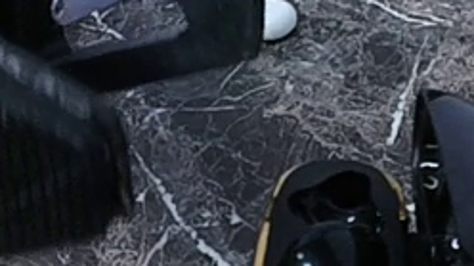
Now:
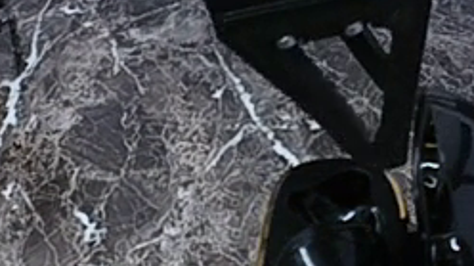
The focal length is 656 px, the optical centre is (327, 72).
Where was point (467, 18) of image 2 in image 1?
[374, 89]
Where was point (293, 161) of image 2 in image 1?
[217, 259]
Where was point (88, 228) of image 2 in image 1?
out of view
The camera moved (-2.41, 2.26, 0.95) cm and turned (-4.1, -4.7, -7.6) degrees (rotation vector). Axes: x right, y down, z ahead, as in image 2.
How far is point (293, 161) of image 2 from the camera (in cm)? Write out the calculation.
In image 1: (217, 259)
Lens distortion: too large to triangulate
Depth by eye ≈ 34.4 cm
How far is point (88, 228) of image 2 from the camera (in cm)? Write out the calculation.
In image 1: out of view, so can't triangulate
Depth by eye ≈ 32.4 cm
